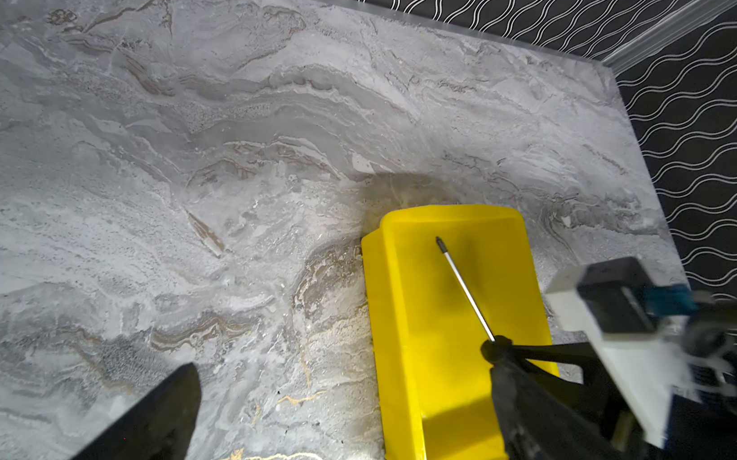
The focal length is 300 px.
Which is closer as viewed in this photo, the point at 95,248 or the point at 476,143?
the point at 95,248

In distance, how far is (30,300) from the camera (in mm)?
216

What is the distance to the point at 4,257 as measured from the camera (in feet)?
0.701

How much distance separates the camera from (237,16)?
332 millimetres

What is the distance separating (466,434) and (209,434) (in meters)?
0.250

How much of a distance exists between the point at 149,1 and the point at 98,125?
0.474ft

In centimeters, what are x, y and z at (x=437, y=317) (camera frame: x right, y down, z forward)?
(7.8, 9.3, 35.9)

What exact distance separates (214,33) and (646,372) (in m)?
0.455

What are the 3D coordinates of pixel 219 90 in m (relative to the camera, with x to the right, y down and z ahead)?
(-0.160, -0.140, 0.307)

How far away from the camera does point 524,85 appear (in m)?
0.536

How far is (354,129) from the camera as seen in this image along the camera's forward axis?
0.368m

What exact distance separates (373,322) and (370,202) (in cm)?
12.6

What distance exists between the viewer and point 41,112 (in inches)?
9.37

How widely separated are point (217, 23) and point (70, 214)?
0.237 meters

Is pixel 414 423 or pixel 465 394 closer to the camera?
pixel 414 423

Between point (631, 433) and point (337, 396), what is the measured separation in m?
0.215

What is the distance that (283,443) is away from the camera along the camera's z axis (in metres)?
0.271

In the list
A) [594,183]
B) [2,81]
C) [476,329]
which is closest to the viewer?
[2,81]

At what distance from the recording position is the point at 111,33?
27.3 cm

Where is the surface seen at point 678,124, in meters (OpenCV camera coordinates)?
(0.631, -0.204, 0.646)

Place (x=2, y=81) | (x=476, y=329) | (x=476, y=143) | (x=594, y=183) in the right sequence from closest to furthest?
(x=2, y=81)
(x=476, y=329)
(x=476, y=143)
(x=594, y=183)

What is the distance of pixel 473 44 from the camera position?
503mm
